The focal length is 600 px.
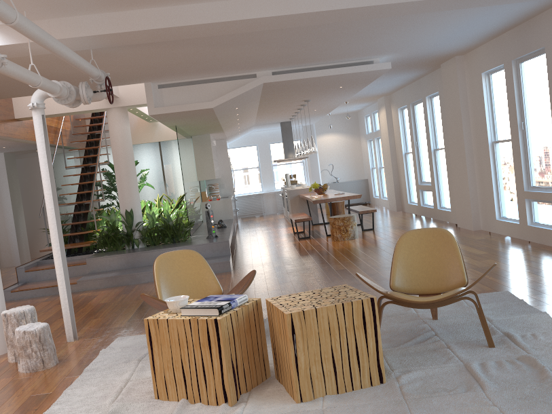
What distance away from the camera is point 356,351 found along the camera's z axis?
12.5 feet

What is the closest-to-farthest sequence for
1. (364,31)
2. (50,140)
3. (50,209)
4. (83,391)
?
(83,391), (50,209), (364,31), (50,140)

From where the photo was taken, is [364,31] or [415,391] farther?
[364,31]

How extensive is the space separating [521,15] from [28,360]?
241 inches

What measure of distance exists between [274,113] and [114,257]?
552 cm

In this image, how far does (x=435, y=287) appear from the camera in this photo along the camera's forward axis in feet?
14.3

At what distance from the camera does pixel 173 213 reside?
10182 mm

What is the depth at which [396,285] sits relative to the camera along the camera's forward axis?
4.40 meters

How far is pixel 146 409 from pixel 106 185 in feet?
35.1

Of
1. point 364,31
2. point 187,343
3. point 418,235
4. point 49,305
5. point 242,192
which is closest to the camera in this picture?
point 187,343

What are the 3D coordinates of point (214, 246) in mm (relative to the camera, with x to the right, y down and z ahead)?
(-910, 586, 8895)

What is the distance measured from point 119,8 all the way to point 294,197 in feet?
28.8

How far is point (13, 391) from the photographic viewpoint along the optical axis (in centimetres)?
426

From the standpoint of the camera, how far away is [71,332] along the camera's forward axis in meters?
5.47

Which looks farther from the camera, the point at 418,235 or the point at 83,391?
the point at 418,235

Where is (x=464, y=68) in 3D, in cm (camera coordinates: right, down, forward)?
(289, -213, 920)

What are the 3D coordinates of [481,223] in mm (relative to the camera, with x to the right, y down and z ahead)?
(3195, 258, 9299)

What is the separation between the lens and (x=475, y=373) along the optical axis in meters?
3.41

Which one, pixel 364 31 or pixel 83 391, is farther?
pixel 364 31

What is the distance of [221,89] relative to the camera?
8.41m

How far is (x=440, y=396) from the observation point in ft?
10.5

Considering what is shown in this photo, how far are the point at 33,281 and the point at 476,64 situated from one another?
7172mm

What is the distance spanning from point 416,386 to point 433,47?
5865 millimetres
